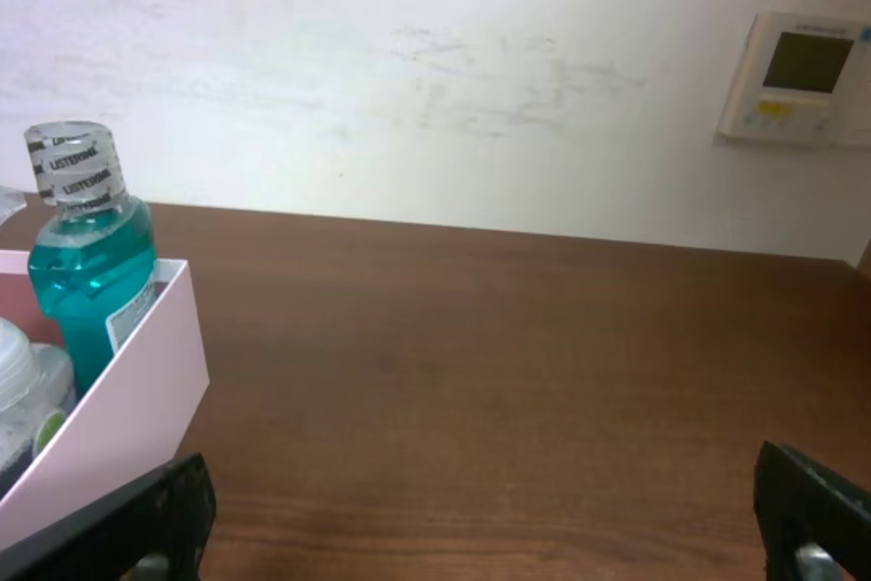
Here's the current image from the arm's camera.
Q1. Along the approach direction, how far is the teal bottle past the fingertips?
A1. 5.7 inches

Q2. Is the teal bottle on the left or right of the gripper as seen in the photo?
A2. Left

